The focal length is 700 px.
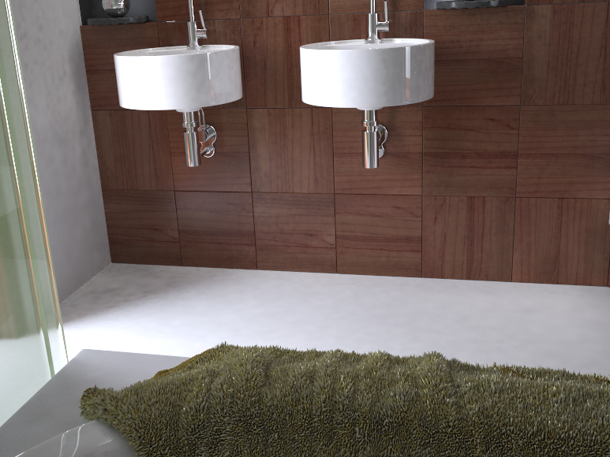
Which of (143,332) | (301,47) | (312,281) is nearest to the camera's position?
(301,47)

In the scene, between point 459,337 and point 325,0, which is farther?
point 325,0

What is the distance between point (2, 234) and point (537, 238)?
75.2 inches

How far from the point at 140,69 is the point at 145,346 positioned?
0.86m

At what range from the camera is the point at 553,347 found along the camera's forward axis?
208 centimetres

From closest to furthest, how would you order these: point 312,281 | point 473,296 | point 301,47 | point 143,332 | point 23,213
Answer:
point 23,213
point 301,47
point 143,332
point 473,296
point 312,281

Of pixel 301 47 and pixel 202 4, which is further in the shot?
pixel 202 4

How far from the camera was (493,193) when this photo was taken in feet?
8.01

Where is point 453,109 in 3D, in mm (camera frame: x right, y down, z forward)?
(502, -402, 2378)

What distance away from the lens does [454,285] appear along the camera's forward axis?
99.5 inches

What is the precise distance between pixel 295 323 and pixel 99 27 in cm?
131

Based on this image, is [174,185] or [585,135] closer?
[585,135]

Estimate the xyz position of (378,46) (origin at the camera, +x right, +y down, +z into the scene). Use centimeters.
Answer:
(24, -60, 228)

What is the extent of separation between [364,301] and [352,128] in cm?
61

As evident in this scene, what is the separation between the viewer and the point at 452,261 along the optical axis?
256cm

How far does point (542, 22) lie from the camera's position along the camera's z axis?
2.23 m

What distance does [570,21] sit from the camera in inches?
87.1

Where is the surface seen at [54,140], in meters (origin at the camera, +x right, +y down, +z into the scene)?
(-0.89, -0.31, 2.43)

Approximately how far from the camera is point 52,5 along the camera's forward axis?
7.85 ft

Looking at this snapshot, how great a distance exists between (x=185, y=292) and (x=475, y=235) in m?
1.07

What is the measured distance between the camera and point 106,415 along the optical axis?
94cm

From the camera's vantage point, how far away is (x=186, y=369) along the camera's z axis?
1094 millimetres

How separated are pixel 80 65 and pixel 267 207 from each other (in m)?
0.88
